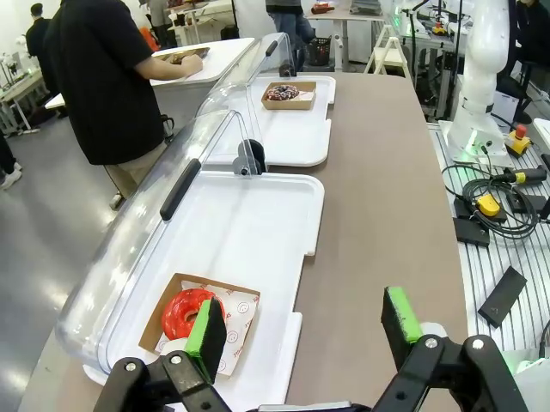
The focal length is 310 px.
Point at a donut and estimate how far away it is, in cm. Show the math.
Position in the image: (285, 92)
Endpoints: (267, 92), (298, 92)
Size in the image = 298 - 267 = 31 px
Actual size ≈ 8.6 cm
Depth = focal length · actual size / size in the image = 310 · 8.6 / 31 = 86.0 cm
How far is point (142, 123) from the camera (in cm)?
92.1
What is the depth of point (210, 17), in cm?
352.3
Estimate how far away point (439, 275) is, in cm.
43.9
